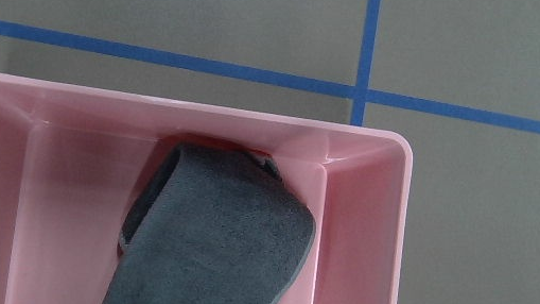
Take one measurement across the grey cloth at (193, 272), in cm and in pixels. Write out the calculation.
Real span: about 11.2 cm
Endpoints: (122, 248), (277, 301)
Span in the image = sqrt((277 - 122)^2 + (301 - 248)^2) = 164 px
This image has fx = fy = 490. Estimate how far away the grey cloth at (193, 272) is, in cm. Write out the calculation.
Depth = focal length * real span / span in the image = 490 * 11.2 / 164 = 33.5 cm
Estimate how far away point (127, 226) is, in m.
0.338
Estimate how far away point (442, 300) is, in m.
0.388
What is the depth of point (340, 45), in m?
0.381
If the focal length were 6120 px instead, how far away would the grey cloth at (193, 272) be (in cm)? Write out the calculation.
Depth = focal length * real span / span in the image = 6120 * 11.2 / 164 = 418.0 cm
